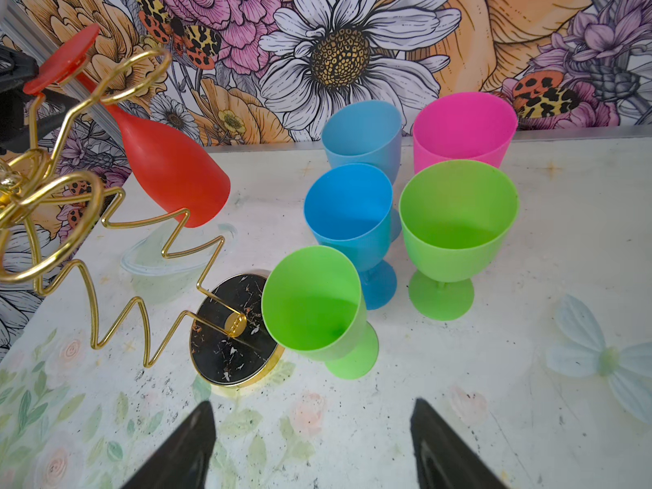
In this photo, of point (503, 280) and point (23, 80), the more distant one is point (503, 280).
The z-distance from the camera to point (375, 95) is 48.4cm.
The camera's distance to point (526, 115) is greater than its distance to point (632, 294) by 14.7cm.
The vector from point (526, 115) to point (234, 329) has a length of 53.6cm.
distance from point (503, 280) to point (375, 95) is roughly 33.9cm
